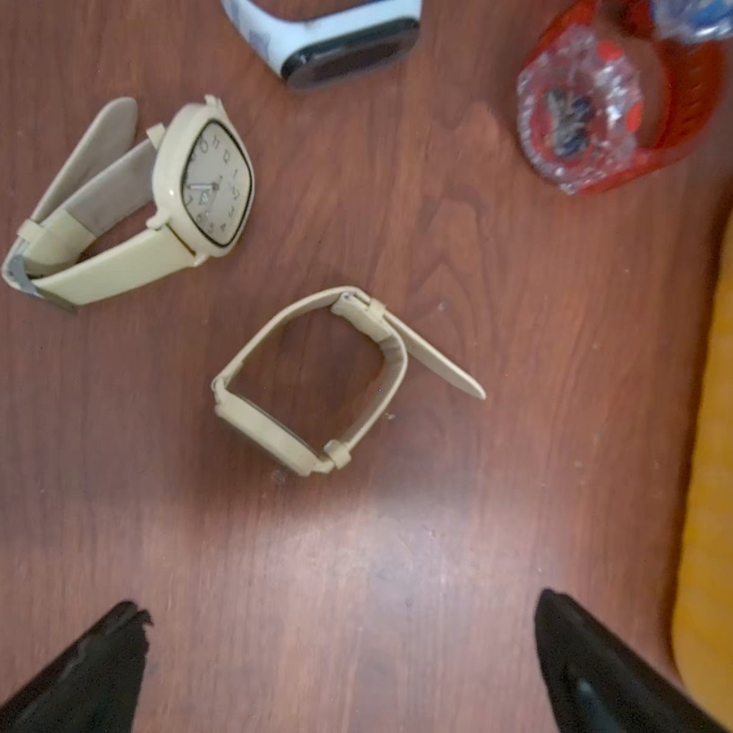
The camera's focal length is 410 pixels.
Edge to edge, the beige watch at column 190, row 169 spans 4.7 centimeters.
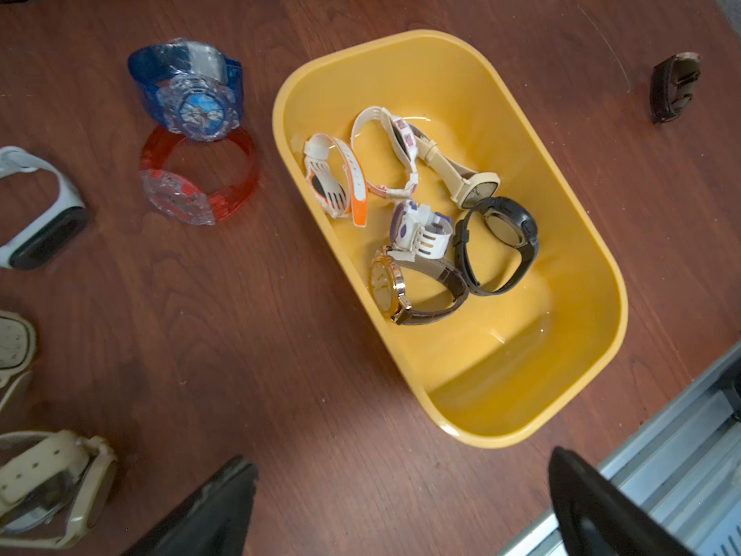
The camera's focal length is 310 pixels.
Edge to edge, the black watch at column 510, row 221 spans 6.3 centimeters.
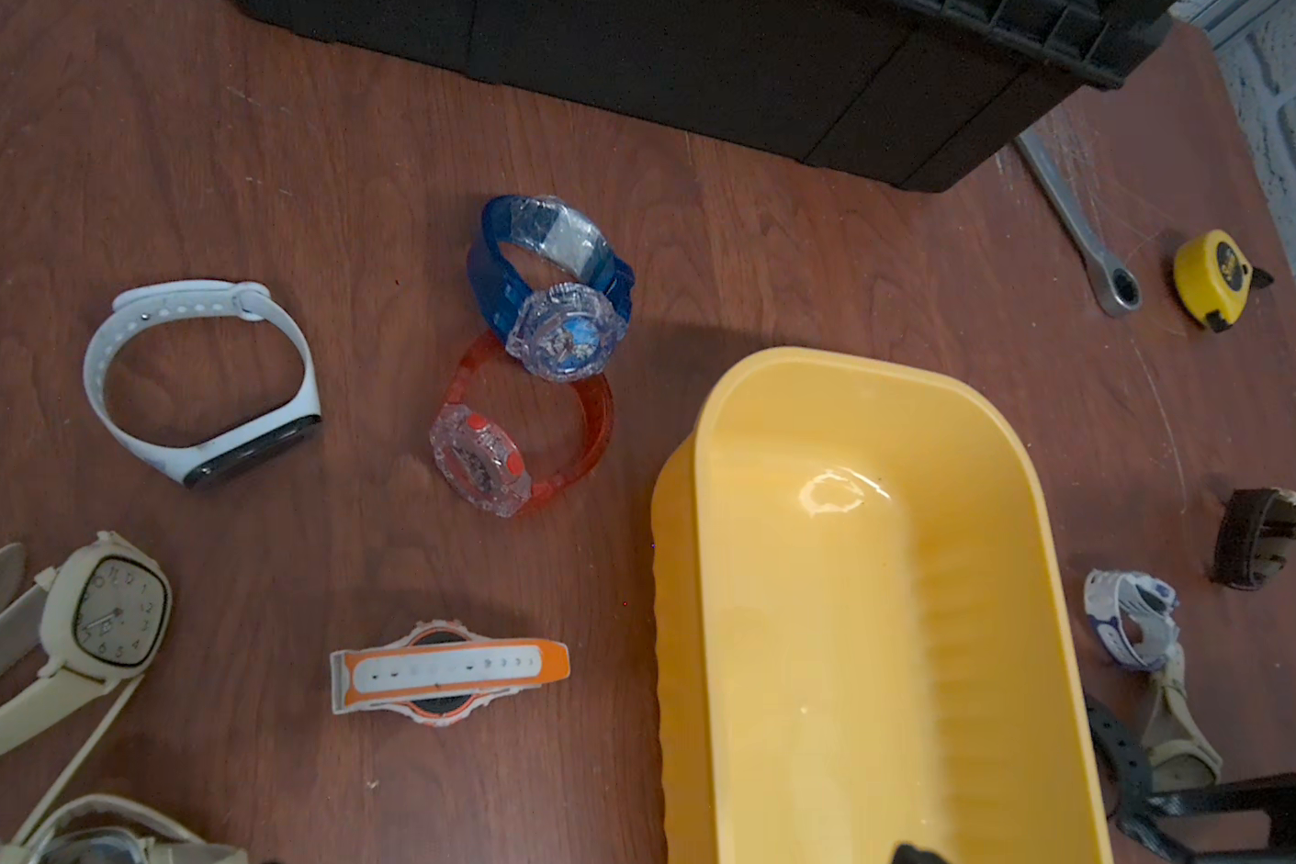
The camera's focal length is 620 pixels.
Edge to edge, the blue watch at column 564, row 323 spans 7.0 centimeters.
